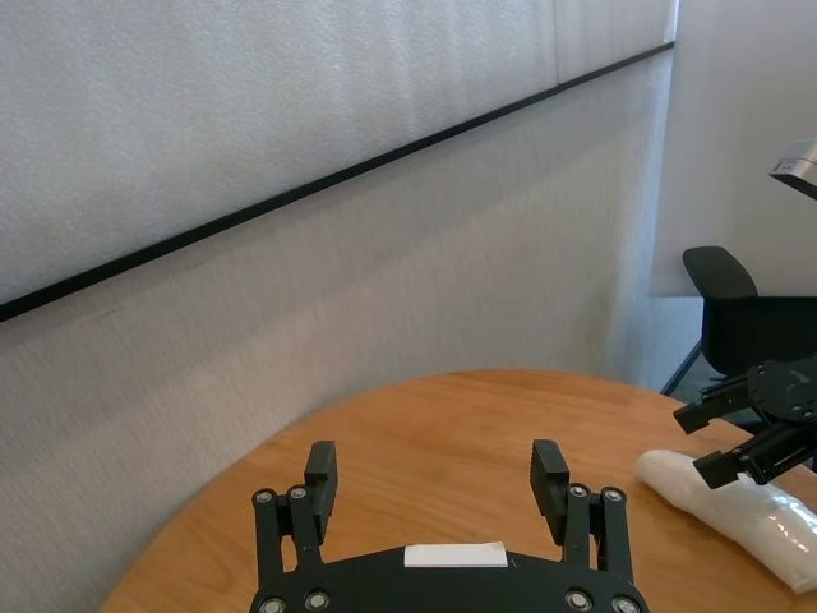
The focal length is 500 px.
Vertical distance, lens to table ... 35 centimetres
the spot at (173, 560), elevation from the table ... 0 centimetres
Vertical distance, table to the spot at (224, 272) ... 19 centimetres
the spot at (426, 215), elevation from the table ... 15 centimetres
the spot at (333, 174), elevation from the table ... 25 centimetres
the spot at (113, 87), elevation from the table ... 36 centimetres
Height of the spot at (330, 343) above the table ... 6 centimetres
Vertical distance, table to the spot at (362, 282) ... 11 centimetres
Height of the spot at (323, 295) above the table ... 12 centimetres
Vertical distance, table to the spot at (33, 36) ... 40 centimetres
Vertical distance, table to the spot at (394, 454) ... 0 centimetres
